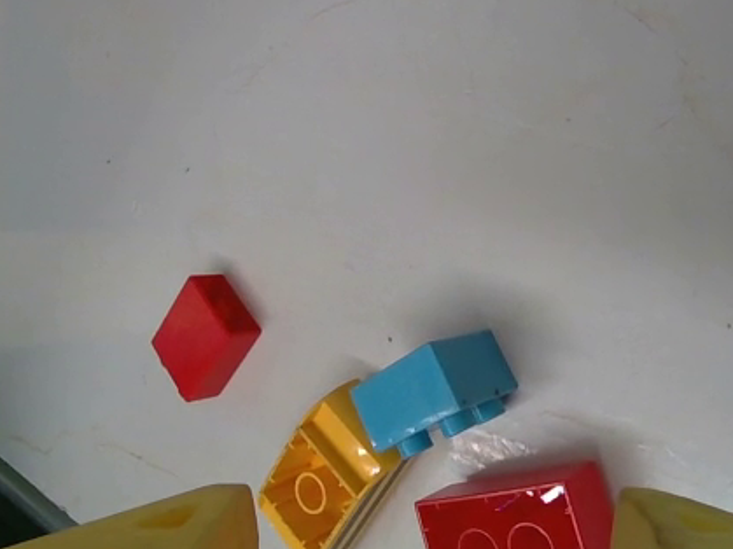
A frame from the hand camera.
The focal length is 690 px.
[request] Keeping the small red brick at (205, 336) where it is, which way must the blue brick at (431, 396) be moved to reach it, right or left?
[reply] Left.
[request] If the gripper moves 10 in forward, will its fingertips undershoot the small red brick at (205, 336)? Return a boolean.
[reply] False
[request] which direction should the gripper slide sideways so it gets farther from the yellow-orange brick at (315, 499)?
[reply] Right.
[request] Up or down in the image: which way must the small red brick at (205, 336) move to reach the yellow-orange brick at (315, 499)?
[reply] Down.
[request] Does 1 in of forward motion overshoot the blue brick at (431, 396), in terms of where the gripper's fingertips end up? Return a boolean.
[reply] False
